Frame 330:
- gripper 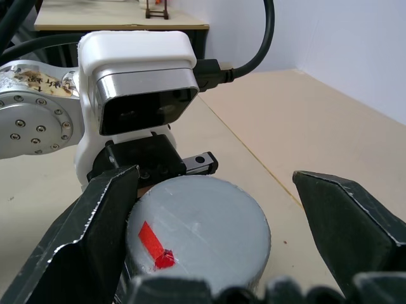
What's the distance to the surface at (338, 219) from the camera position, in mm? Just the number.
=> 74
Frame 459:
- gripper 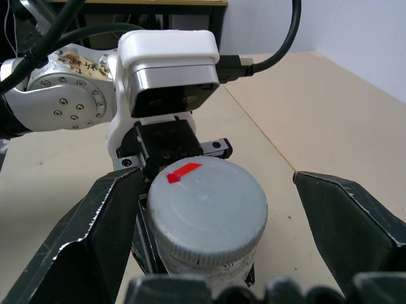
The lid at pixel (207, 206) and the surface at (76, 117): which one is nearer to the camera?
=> lid at pixel (207, 206)
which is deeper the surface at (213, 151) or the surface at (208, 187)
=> surface at (213, 151)
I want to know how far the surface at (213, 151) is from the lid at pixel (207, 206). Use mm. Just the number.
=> 75
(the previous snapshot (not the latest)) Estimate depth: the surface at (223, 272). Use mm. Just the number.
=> 68
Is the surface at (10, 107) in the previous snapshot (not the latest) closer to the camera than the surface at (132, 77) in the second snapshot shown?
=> No.
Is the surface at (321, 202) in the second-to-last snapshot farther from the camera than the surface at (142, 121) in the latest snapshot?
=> No.
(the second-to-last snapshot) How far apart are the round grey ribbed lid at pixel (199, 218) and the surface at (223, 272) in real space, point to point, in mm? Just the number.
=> 18
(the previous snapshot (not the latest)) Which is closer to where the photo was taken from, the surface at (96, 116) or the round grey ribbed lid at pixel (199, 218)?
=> round grey ribbed lid at pixel (199, 218)
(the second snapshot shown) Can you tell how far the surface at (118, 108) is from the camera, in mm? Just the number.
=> 162
